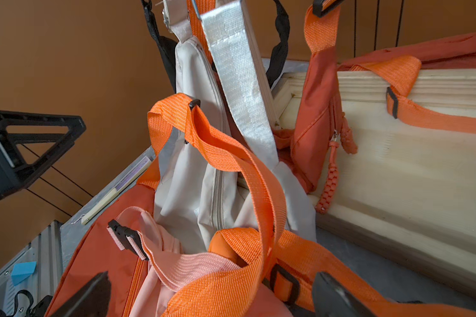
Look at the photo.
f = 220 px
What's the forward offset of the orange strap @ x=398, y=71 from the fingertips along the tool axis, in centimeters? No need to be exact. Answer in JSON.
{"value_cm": 26}
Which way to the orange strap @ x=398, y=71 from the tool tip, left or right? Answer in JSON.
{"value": "right"}
